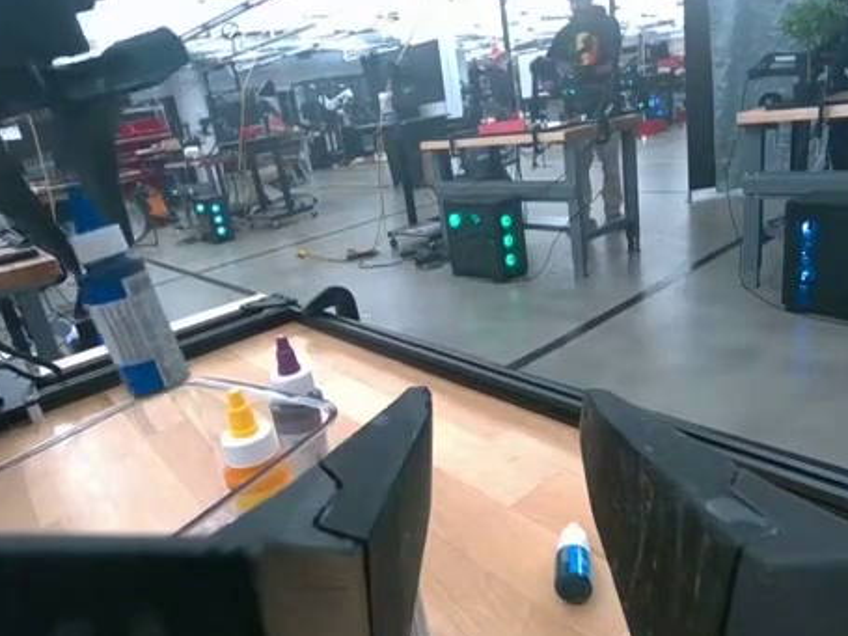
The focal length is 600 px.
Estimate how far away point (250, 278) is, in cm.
461.2
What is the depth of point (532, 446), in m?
0.44
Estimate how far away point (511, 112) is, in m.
3.73
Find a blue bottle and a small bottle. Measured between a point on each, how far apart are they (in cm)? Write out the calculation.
Blue bottle: at (122, 301), depth ≈ 32.7 cm
Small bottle: at (573, 556), depth ≈ 31.2 cm
Gap across the image ≈ 27.8 cm
Depth gap = 32.7 − 31.2 = 1.5 cm
Total distance = √(gap across the image² + depth gap²) = √(27.8² + 1.5²) = 27.8 cm
